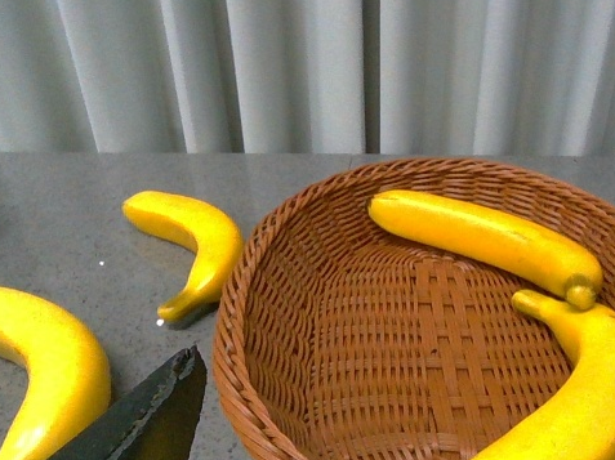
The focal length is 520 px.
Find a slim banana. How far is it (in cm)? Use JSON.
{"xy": [499, 239], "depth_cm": 36.3}
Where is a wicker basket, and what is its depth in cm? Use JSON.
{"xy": [375, 354], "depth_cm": 31.6}
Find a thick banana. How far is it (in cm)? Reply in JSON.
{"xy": [14, 325], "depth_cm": 30.3}
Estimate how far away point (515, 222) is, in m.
0.368
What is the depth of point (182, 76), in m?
0.616
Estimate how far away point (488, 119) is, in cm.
63.3
